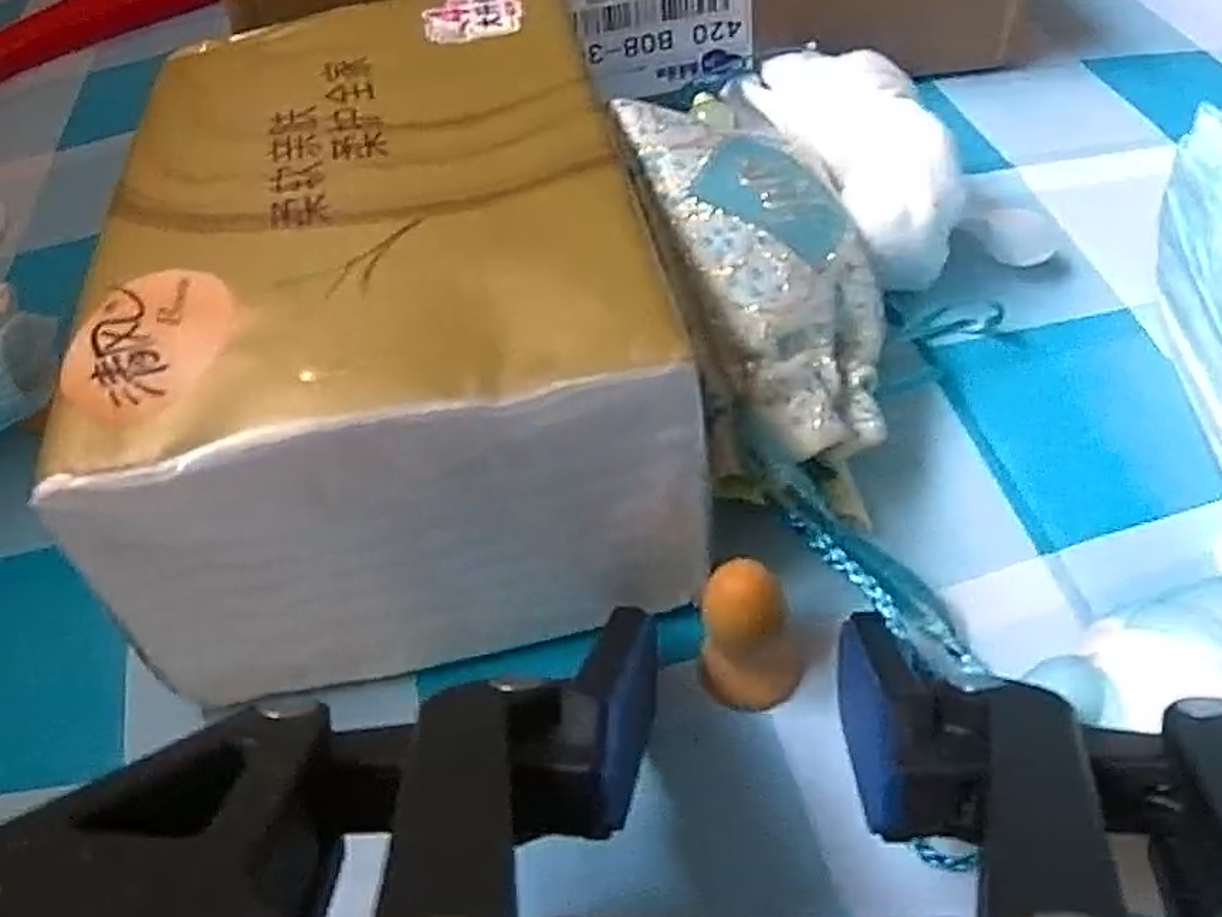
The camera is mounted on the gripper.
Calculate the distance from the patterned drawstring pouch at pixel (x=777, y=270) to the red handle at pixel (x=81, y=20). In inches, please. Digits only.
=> 13.2
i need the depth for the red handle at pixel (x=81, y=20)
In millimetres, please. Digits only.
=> 339
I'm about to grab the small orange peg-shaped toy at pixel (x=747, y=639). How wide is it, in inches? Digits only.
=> 0.5
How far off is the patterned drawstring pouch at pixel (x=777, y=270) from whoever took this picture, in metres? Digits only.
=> 0.180
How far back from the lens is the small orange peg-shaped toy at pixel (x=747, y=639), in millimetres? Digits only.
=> 154
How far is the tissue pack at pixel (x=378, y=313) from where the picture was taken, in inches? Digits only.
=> 5.5
